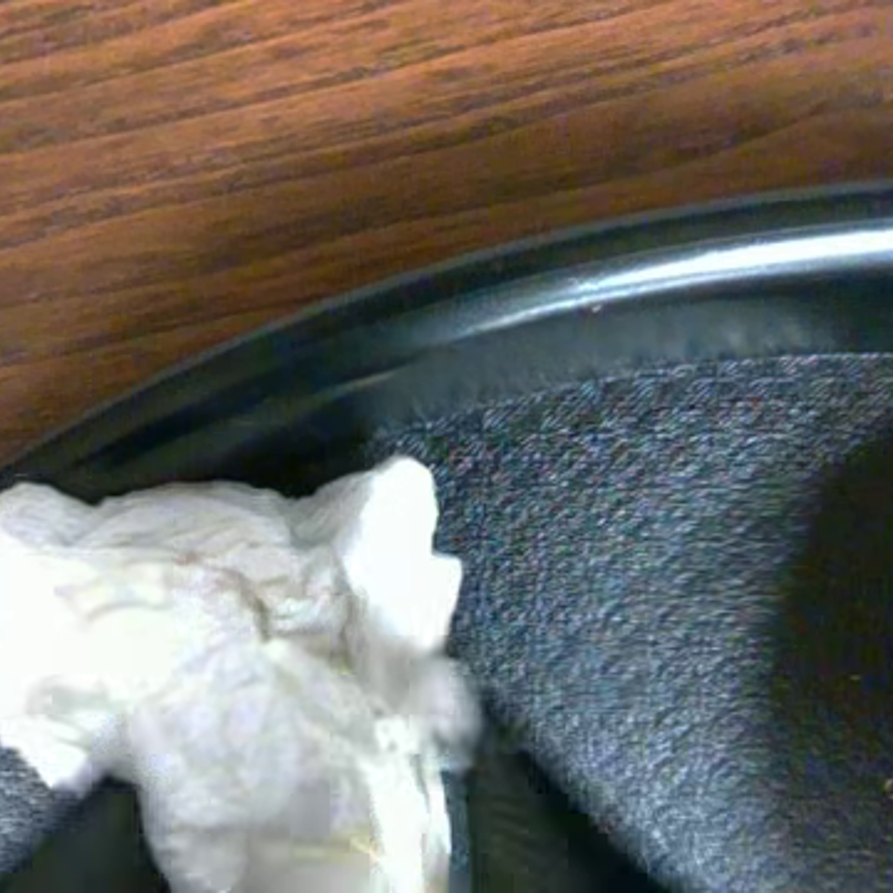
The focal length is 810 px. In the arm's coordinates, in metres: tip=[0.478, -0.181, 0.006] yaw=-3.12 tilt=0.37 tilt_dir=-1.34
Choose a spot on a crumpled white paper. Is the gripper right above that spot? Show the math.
Crumpled white paper: at (207, 658)
Going straight down, the gripper lands at: (324, 734)
Offset right in the picture ≈ -0.011 m
Offset up in the picture ≈ 0.015 m
Picture right, in the arm's axes = (cos(yaw), sin(yaw)) = (cos(-3.12), sin(-3.12)) = (-1.000, -0.022)
Picture up, in the arm's axes = (-sin(yaw), cos(yaw)) = (0.022, -1.000)
Move = offset right × picture right + offset up × picture up = -0.011 × (-1.000, -0.022) + 0.015 × (0.022, -1.000) = (0.011, -0.015) m
Target = tip + move = (0.478, -0.181) + (0.011, -0.015) = (0.489, -0.196) m
Distance to move = √(0.011² + (-0.015)²) = 0.019 m
Lined up (within 0.02 m)? 0.019 < 0.02, so yes
